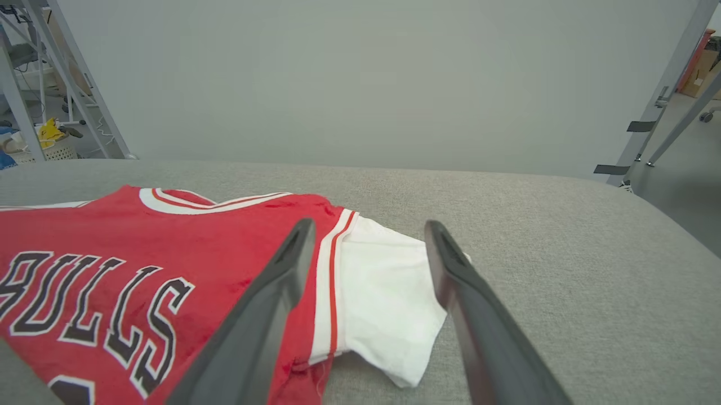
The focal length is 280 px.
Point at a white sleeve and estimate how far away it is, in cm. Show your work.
Location: (391, 318)
Opposite edges: (340, 286), (442, 324)
Apparent size = sqrt((442 - 340)^2 + (324 - 286)^2) = 109 px
Physical size: about 7.5 cm
Distance from the camera = focal length * physical size / apparent size = 280 * 7.5 / 109 = 19.3 cm
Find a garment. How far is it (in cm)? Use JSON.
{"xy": [148, 255], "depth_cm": 19.9}
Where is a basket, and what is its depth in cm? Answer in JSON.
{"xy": [61, 151], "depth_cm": 114.6}
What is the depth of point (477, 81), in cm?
49.5
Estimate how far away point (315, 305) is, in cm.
17.3
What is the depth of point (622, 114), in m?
0.48
